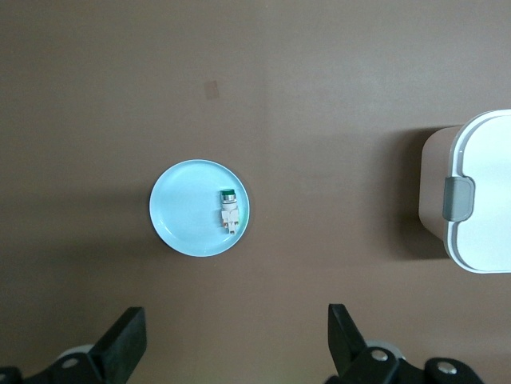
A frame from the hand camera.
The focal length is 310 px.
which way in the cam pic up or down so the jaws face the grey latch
up
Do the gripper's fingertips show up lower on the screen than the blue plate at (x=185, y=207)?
yes
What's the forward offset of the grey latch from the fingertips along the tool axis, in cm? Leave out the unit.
27.3
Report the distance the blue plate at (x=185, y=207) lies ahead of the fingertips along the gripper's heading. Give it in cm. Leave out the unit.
42.0
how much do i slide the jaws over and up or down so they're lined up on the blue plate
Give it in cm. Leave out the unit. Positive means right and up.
(-12.7, 0.3)
